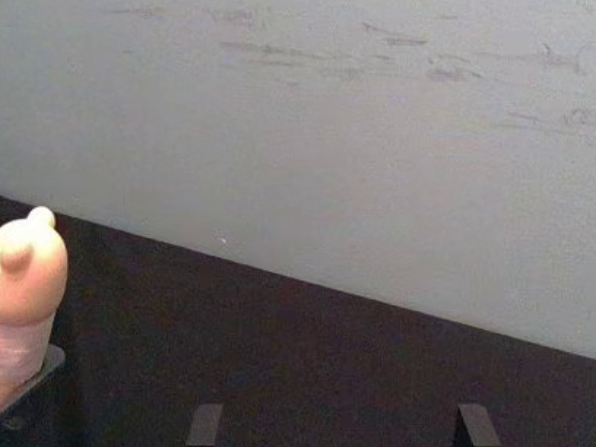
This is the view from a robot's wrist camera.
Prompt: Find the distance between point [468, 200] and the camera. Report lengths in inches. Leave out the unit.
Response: 15

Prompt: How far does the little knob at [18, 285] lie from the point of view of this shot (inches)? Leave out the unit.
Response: 5

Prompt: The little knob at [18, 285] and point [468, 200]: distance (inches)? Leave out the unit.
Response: 12

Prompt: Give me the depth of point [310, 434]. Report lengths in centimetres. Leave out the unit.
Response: 29

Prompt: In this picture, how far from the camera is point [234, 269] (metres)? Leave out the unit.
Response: 0.43

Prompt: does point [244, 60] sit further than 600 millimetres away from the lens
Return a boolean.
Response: false

